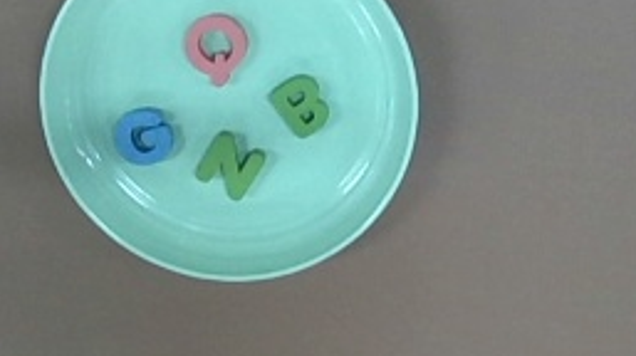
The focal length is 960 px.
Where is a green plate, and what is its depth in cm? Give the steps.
Position in the image: (318, 102)
Opposite edges: (40, 100), (416, 100)
Span in the image = 416 − 40 = 376 px
True span ≈ 19.7 cm
Depth = focal length × true span ÷ span in the image = 960 × 19.7 ÷ 376 = 50.3 cm
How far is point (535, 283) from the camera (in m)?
0.55
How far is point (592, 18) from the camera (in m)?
0.51
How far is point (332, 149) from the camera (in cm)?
52.8
